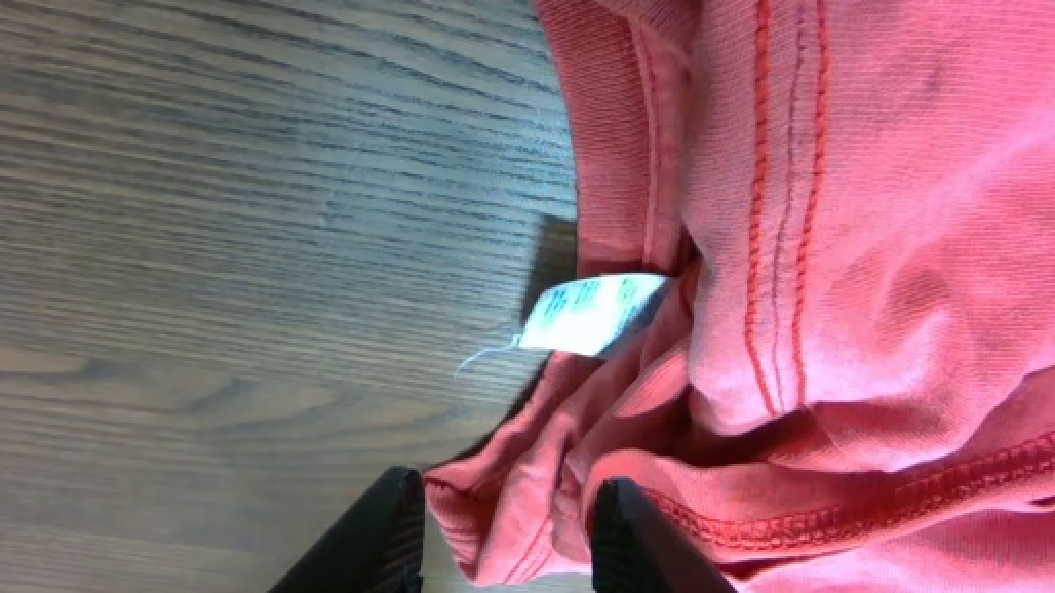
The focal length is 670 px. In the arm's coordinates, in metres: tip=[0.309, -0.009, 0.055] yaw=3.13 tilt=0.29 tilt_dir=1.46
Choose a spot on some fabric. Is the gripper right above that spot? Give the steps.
Fabric: pixel (865, 66)
Spot straight below the gripper: (520, 219)
Offset right in the image ≈ 0.046 m
Offset up in the image ≈ 0.049 m
Image right, in the arm's axes = (cos(yaw), sin(yaw)) = (cos(3.13), sin(3.13)) = (-1.000, 0.012)
Image up, in the arm's axes = (-sin(yaw), cos(yaw)) = (-0.012, -1.000)
Move = offset right × image right + offset up × image up = 0.046 × (-1.000, 0.012) + 0.049 × (-0.012, -1.000) = (-0.047, -0.048) m
Goal = tip + move = (0.309, -0.009) + (-0.047, -0.048) = (0.262, -0.057) m
Distance to move = √((-0.047)² + (-0.048)²) = 0.067 m
Lined up (within 0.02 m)? 0.067 ≥ 0.02, so no
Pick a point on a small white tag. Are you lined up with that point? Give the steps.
Small white tag: pixel (590, 308)
Spot straight below the gripper: (520, 219)
Offset right in the image ≈ 0.016 m
Offset up in the image ≈ -0.022 m
Image right, in the arm's axes = (cos(yaw), sin(yaw)) = (cos(3.13), sin(3.13)) = (-1.000, 0.012)
Image up, in the arm's axes = (-sin(yaw), cos(yaw)) = (-0.012, -1.000)
Move = offset right × image right + offset up × image up = 0.016 × (-1.000, 0.012) + (-0.022) × (-0.012, -1.000) = (-0.016, 0.022) m
Goal = tip + move = (0.309, -0.009) + (-0.016, 0.022) = (0.293, 0.013) m
Distance to move = √((-0.016)² + 0.022²) = 0.027 m
Lined up (within 0.02 m)? 0.027 ≥ 0.02, so no
